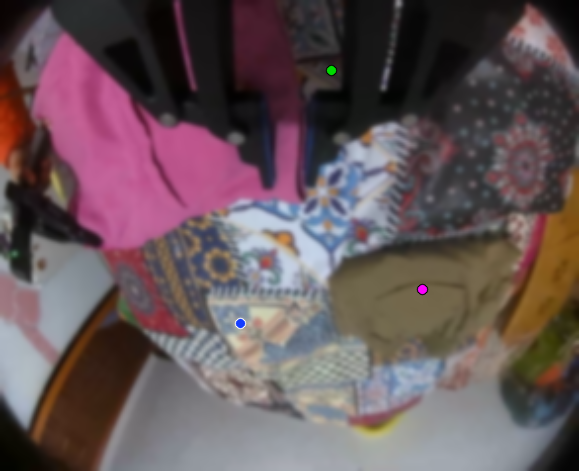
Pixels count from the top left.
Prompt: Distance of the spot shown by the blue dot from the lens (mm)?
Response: roughly 266 millimeters

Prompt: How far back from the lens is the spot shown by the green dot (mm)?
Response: roughly 116 millimeters

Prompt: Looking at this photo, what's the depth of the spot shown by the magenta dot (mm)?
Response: roughly 220 millimeters

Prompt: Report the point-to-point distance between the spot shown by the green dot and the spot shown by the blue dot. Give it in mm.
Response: roughly 283 millimeters

